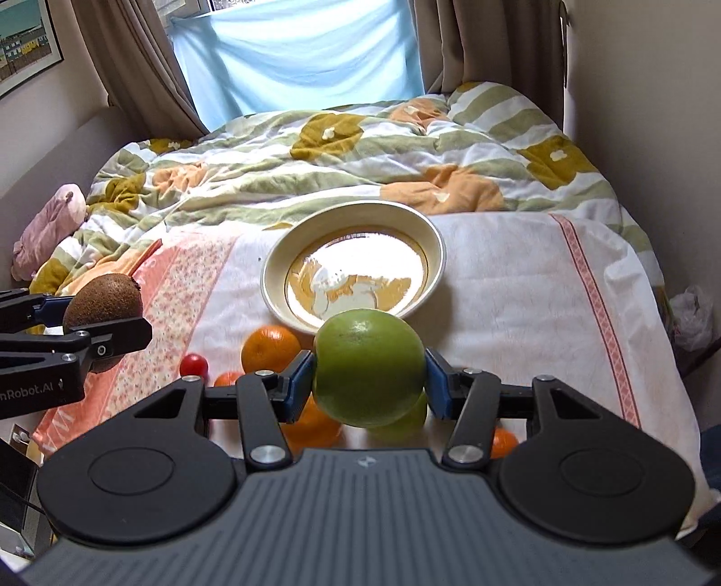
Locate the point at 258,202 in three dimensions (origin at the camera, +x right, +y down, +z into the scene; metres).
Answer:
(-0.302, -0.215, 0.916)

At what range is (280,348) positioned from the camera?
0.285m

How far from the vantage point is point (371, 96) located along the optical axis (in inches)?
56.55

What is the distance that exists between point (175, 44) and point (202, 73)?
248 mm

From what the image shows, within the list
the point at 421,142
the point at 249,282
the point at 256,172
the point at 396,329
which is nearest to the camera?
the point at 396,329

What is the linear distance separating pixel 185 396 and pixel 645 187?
1.137 m

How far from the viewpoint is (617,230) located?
1.766ft

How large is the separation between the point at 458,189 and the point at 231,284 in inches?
21.97

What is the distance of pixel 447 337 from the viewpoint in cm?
31.2

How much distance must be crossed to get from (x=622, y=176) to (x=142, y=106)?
6.954 ft

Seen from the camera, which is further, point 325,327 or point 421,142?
point 421,142

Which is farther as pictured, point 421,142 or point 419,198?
point 421,142

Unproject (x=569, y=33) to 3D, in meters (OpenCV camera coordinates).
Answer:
(0.816, -0.968, 0.873)

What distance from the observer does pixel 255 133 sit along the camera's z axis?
1206 mm

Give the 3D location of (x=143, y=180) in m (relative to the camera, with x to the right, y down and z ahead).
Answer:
(-0.842, -0.371, 1.045)

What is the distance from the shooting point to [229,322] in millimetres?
373

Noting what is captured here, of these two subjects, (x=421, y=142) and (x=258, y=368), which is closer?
(x=258, y=368)

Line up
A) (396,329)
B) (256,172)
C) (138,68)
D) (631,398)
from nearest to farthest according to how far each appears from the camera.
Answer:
(396,329) < (631,398) < (256,172) < (138,68)

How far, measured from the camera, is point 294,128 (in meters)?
1.121

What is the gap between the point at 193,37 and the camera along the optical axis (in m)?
1.202

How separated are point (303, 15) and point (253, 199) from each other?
3.283 feet

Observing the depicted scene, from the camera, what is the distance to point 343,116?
102.9 centimetres

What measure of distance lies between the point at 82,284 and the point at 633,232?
1.413m
